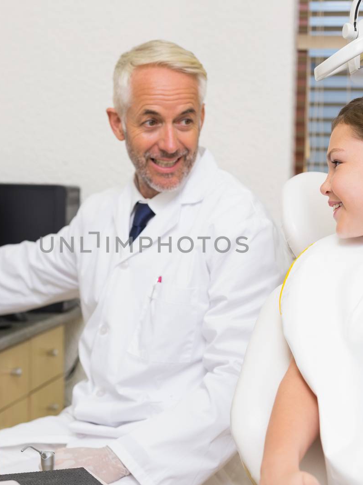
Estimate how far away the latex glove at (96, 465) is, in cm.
137.2
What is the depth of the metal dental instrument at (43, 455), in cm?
112.5
